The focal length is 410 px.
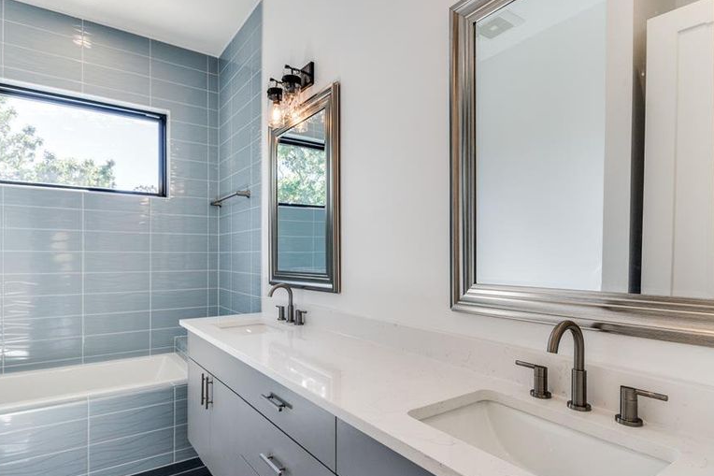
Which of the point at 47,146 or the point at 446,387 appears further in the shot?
the point at 47,146

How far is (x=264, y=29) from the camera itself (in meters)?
2.73

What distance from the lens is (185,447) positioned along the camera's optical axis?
253 cm

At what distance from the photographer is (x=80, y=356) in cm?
296

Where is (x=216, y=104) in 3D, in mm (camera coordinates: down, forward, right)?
(-1133, 3575, -1193)

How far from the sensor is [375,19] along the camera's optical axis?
172 cm

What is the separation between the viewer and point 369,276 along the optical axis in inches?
68.7

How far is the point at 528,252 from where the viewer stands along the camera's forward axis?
114cm

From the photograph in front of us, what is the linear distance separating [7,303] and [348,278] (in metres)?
2.42

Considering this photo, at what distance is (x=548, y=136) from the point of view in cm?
111

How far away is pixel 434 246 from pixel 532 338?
1.49 feet

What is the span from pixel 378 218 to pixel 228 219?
6.49 ft

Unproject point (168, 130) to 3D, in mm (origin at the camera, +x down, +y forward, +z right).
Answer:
(-853, 3351, -1497)

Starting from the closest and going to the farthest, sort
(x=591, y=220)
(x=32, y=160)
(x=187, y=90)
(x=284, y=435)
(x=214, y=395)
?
(x=591, y=220), (x=284, y=435), (x=214, y=395), (x=32, y=160), (x=187, y=90)

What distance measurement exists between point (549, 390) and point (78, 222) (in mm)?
3184

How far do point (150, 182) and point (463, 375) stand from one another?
9.79 ft

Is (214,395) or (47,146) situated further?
(47,146)

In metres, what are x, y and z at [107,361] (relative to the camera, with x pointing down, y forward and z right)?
(0.90, 3.04, -1.82)

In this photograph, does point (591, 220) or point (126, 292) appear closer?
point (591, 220)

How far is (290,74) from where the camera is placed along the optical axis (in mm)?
2251

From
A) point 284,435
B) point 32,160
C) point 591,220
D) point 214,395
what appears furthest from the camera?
point 32,160

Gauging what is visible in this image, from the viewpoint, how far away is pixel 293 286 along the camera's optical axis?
227 cm

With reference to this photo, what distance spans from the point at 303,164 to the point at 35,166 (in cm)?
202
